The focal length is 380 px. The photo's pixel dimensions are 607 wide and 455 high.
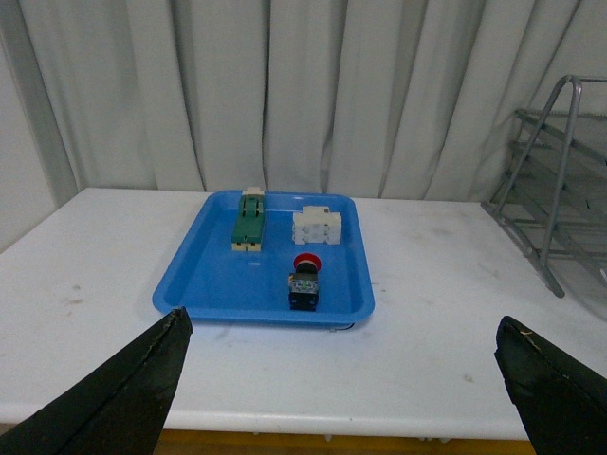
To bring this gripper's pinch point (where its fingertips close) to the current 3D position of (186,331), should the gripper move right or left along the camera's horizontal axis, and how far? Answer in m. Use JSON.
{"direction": "left", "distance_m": 0.039}

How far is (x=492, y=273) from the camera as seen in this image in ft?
1.813

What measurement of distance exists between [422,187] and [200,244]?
42.8cm

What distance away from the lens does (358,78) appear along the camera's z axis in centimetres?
60.9

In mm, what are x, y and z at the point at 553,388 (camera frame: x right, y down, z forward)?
(53, 33, 79)

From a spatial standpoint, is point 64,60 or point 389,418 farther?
point 64,60

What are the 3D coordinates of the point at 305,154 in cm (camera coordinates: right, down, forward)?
(0.5, -14.4, 69.2)

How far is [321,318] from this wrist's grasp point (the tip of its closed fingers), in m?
0.335

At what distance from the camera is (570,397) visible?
7.5 cm

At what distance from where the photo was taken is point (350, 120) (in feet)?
2.140

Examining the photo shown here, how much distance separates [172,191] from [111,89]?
0.207 meters

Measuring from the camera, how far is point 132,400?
73 mm

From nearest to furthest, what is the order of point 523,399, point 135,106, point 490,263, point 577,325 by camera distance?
1. point 523,399
2. point 577,325
3. point 490,263
4. point 135,106

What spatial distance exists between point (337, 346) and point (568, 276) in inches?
14.86

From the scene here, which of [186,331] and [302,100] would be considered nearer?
[186,331]

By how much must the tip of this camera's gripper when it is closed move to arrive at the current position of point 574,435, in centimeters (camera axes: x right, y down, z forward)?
(4.5, 1.9, -2.7)

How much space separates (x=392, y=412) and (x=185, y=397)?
0.656ft

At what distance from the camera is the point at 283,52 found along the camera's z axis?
0.593 meters

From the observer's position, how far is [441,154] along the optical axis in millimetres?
680

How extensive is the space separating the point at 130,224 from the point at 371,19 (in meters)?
0.506

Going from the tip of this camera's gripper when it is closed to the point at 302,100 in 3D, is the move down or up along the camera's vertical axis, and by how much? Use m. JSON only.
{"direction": "up", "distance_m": 0.244}

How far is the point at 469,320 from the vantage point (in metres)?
0.470

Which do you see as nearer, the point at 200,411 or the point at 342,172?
the point at 200,411

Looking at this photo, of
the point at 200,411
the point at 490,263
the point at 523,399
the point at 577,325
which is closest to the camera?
the point at 523,399

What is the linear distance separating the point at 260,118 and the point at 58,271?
0.391 meters

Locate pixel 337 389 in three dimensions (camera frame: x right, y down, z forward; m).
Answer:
(0.034, 0.157, 0.380)

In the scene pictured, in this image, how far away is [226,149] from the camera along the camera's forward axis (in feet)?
2.272
